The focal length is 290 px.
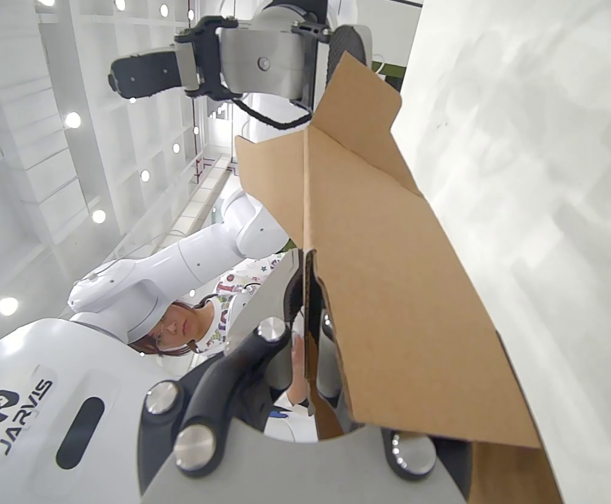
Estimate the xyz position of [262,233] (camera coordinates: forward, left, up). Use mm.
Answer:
(457, 70, 30)

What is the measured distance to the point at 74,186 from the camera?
4.39m

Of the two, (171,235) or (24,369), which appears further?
(171,235)

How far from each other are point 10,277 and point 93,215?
1.60 meters

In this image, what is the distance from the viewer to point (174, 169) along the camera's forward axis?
6620 millimetres

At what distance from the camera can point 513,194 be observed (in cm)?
24.7

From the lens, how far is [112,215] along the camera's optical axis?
514.3 cm

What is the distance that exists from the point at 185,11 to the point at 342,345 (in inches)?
329.07

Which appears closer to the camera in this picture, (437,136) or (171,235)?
(437,136)

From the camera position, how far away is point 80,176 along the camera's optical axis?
182.39 inches

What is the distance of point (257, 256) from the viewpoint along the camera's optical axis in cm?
48.8

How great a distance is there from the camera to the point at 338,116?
0.16 metres

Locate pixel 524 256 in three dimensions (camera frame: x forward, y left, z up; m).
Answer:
(0.232, -0.188, -0.004)

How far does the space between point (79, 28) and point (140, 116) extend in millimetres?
1708

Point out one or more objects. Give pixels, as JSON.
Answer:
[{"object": "carton", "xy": [398, 305]}]

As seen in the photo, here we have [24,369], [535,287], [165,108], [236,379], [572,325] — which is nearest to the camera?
[236,379]

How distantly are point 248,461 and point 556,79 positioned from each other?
1.024 ft

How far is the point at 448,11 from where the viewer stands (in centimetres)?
36.1
